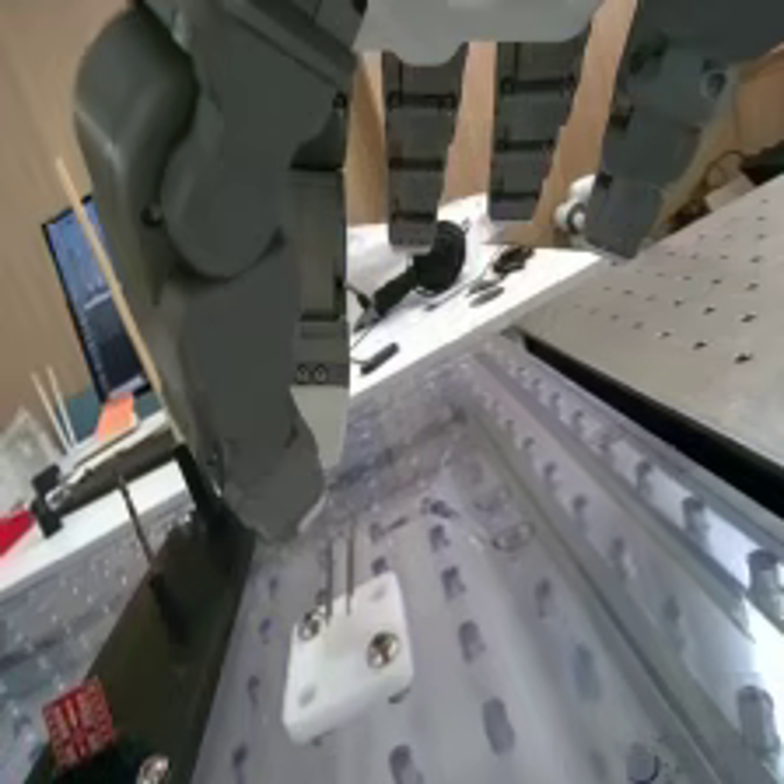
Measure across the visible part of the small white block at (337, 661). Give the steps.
Real size ≈ 4.1 cm
Edge pixels: (285, 690), (408, 624)
Size in the image = √((408 − 285)² + (690 − 624)²) = 140 px
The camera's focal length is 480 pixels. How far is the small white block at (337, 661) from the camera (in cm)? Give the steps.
Depth = focal length × real size / size in the image = 480 × 4.1 / 140 = 14.1 cm
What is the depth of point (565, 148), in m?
2.590
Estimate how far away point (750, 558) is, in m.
0.124
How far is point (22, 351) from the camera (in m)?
2.617
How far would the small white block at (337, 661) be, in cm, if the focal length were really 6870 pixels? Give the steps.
Depth = focal length × real size / size in the image = 6870 × 4.1 / 140 = 201.2 cm
